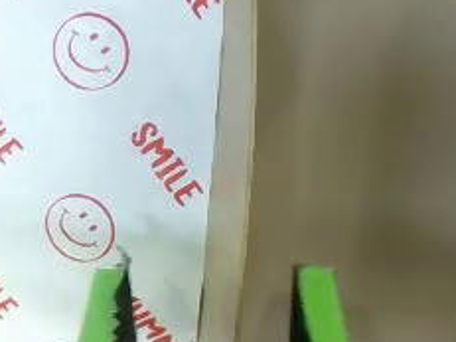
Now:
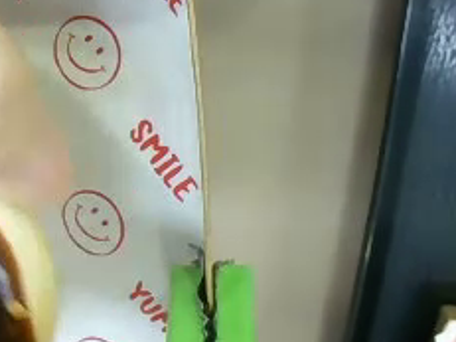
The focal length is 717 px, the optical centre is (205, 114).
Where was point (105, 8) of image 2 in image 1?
moved
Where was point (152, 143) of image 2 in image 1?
moved
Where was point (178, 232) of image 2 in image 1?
moved
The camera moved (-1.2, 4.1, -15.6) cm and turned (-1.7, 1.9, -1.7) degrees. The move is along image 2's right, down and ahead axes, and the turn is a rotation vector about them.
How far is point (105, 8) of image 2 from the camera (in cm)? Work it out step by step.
Same point in image 1: it moved, so can't triangulate
Depth ≈ 15.7 cm
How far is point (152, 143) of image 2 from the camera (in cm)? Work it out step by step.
Same point in image 1: it moved, so can't triangulate
Depth ≈ 16.2 cm
